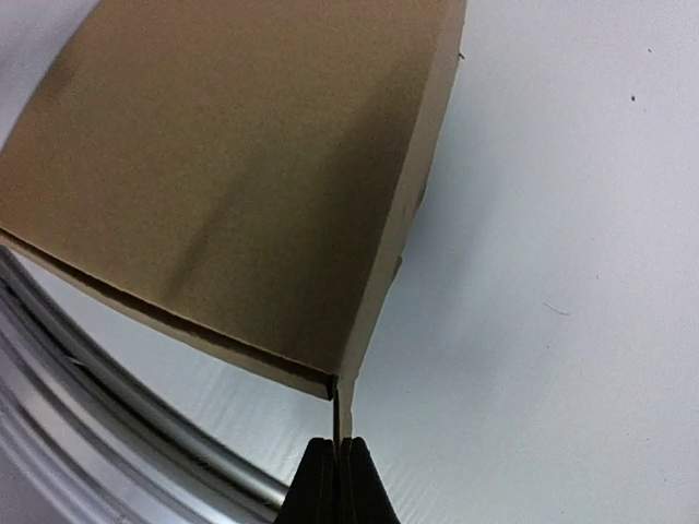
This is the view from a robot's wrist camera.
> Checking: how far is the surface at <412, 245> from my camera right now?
About 18.5 cm
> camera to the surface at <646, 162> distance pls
About 18.3 cm
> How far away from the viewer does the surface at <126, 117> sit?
About 11.2 cm
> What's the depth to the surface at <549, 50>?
About 19.8 cm
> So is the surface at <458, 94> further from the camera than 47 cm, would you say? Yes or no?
No
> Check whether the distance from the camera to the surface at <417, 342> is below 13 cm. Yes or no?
No
